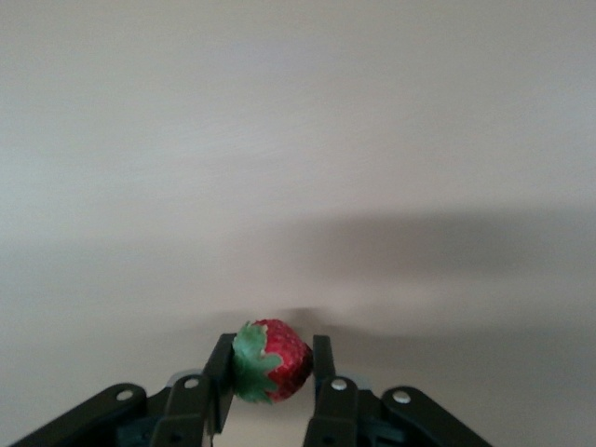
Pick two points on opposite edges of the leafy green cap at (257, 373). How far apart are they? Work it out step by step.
Physical span ≈ 2.8 cm
Endpoints: (257, 325), (257, 401)
Apparent span = 401 - 325 = 76 px
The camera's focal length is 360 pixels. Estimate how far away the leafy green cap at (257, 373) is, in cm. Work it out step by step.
Distance from the camera = focal length × physical span / apparent span = 360 × 2.8 / 76 = 13.3 cm
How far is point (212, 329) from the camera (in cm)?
18.0
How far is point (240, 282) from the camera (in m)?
0.18
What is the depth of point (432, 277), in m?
0.16
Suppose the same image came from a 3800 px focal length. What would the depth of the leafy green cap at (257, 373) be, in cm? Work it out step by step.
Distance from the camera = focal length × physical span / apparent span = 3800 × 2.8 / 76 = 140.0 cm
